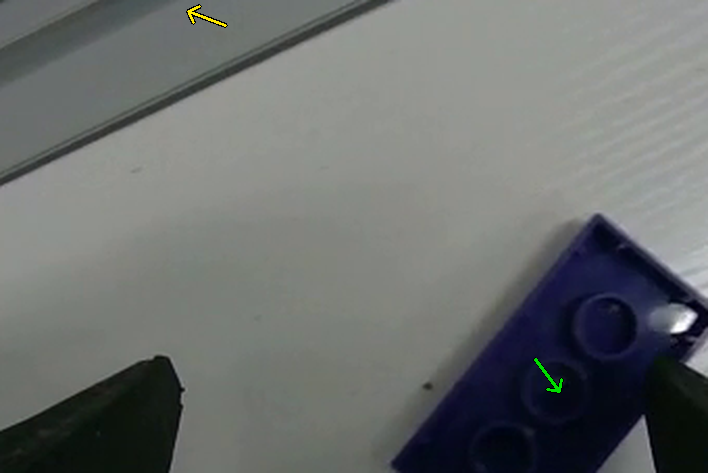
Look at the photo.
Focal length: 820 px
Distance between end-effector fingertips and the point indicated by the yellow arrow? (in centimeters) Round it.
~10 cm.
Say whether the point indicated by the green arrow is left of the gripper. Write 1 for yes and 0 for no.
0
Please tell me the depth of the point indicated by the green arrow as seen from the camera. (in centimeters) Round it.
~16 cm.
